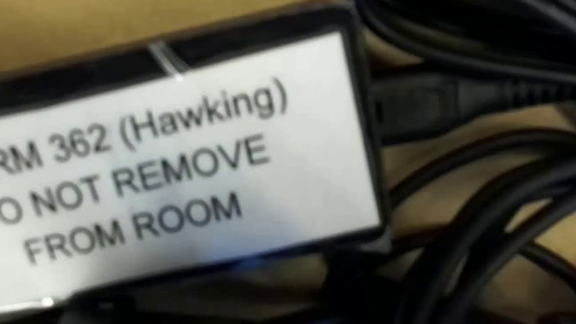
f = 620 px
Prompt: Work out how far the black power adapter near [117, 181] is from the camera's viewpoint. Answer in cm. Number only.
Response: 12.3

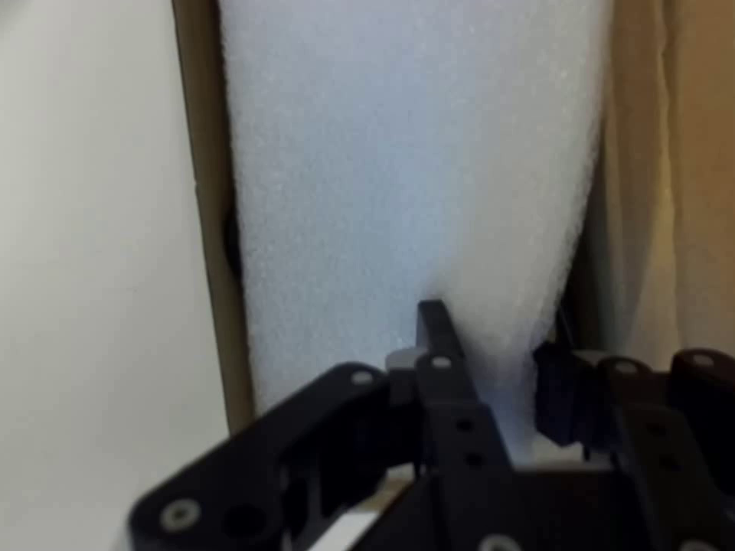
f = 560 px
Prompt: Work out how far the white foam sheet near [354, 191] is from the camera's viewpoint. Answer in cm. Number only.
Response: 19.5

